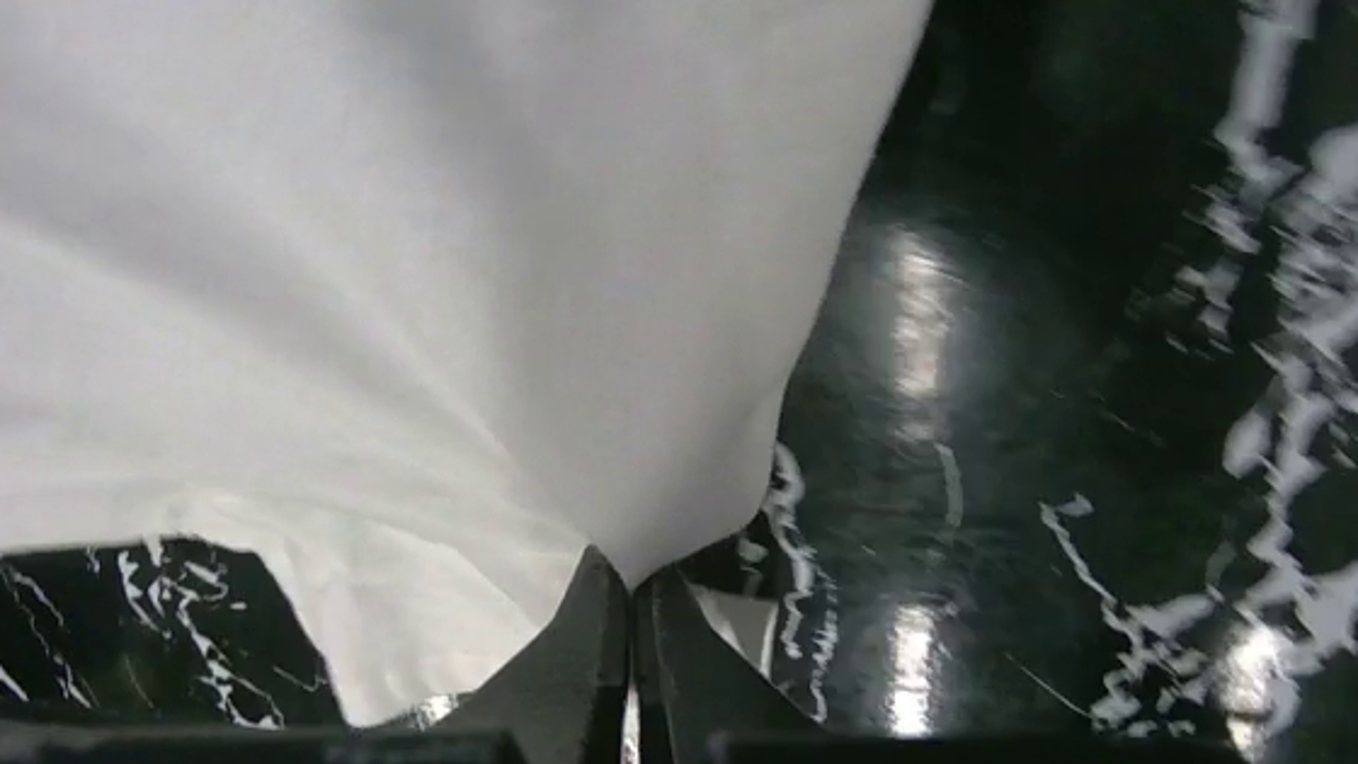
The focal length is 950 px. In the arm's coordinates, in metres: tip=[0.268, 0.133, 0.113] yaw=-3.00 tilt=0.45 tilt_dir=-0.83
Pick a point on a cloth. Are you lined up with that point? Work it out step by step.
Cloth: pixel (377, 236)
Where the gripper would land: (744, 332)
Offset right in the picture ~ -0.090 m
Offset up in the picture ~ 0.022 m
Picture right, in the arm's axes = (cos(yaw), sin(yaw)) = (cos(-3.00), sin(-3.00)) = (-0.990, -0.141)
Picture up, in the arm's axes = (-sin(yaw), cos(yaw)) = (0.141, -0.990)
Move = offset right * picture right + offset up * picture up = -0.090 * (-0.990, -0.141) + 0.022 * (0.141, -0.990) = (0.092, -0.009) m
New position = tip + move = (0.268, 0.133) + (0.092, -0.009) = (0.360, 0.124) m
Distance to move = sqrt(0.092**2 + (-0.009)**2) = 0.092 m
Lined up (within 0.02 m)? 0.092 >= 0.02, so no
